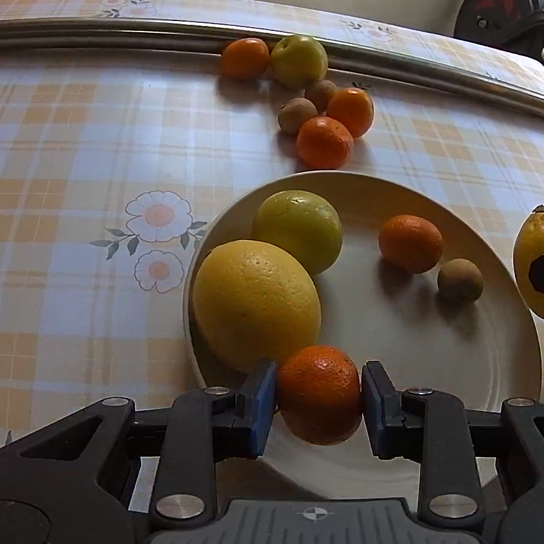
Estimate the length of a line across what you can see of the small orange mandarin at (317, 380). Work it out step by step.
Actual size ≈ 3.0 cm
Edge pixels: (316, 345), (321, 445)
Size in the image = sqrt((321 - 316)^2 + (445 - 345)^2) = 100 px
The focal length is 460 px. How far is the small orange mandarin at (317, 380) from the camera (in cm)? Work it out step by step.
Distance = focal length * actual size / size in the image = 460 * 3.0 / 100 = 13.8 cm
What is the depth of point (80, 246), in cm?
22.9
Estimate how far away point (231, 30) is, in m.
0.350
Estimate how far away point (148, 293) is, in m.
0.227
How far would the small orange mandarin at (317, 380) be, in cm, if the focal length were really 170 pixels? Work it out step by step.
Distance = focal length * actual size / size in the image = 170 * 3.0 / 100 = 5.1 cm
